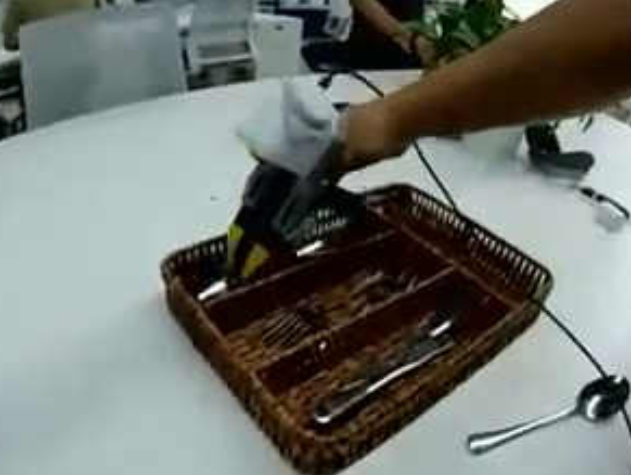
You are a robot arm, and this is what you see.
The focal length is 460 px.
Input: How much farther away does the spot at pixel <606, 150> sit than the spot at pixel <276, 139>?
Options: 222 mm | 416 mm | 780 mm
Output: 780 mm
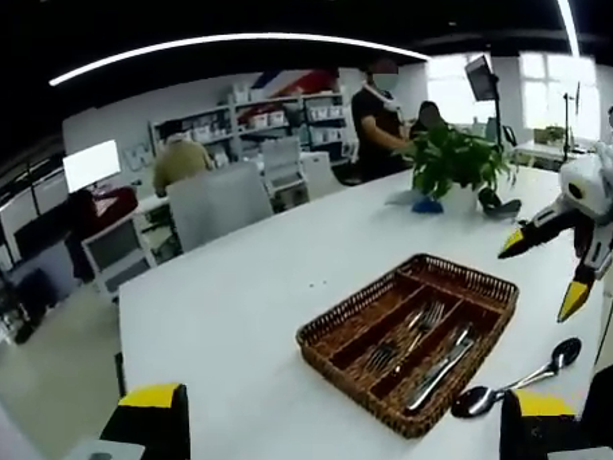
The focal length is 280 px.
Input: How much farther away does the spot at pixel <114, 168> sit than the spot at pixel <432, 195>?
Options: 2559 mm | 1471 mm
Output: 1471 mm
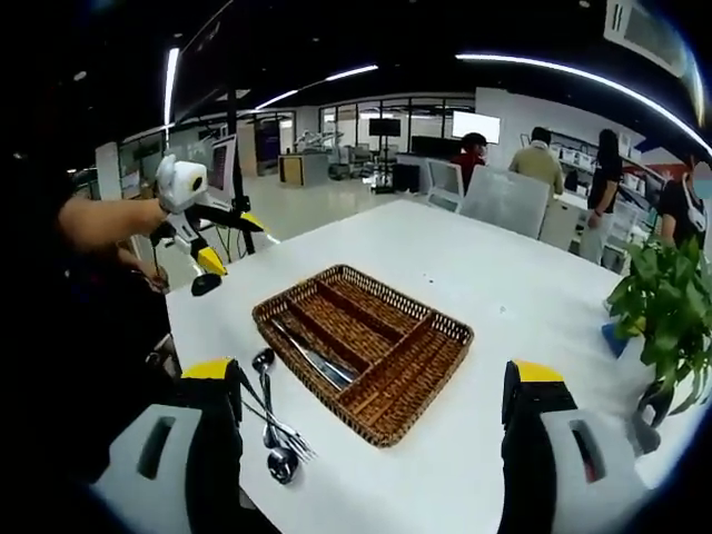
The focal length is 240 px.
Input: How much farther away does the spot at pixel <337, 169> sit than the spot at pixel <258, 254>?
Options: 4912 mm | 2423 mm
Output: 4912 mm
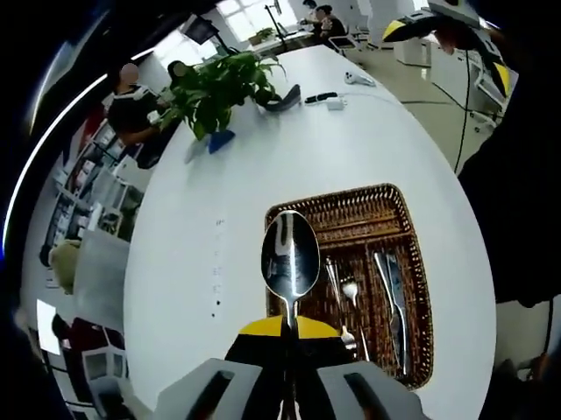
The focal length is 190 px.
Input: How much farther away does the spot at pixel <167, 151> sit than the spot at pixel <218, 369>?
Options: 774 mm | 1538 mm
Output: 774 mm
